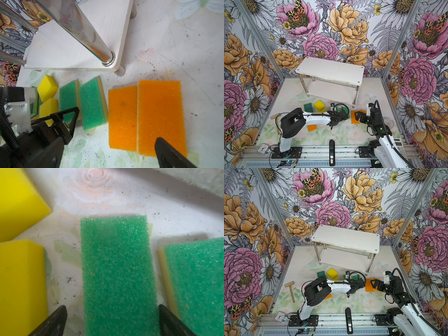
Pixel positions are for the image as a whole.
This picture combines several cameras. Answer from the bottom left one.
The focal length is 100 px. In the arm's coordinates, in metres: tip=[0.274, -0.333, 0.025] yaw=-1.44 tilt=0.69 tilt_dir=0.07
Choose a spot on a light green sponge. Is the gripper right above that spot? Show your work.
Light green sponge: at (118, 279)
Going straight down, the gripper lands at: (111, 312)
Error right in the picture ≈ 0.006 m
Error up in the picture ≈ 0.027 m
Picture right, in the arm's axes = (cos(yaw), sin(yaw)) = (cos(-1.44), sin(-1.44)) = (0.130, -0.991)
Picture up, in the arm's axes = (-sin(yaw), cos(yaw)) = (0.991, 0.130)
Move = error right * picture right + error up * picture up = 0.006 * (0.130, -0.991) + 0.027 * (0.991, 0.130) = (0.028, -0.002) m
New position = tip + move = (0.274, -0.333) + (0.028, -0.002) = (0.302, -0.335) m
Length of the move = sqrt(0.028^2 + (-0.002)^2) = 0.028 m
Lined up (within 0.02 m)? 0.028 >= 0.02, so no
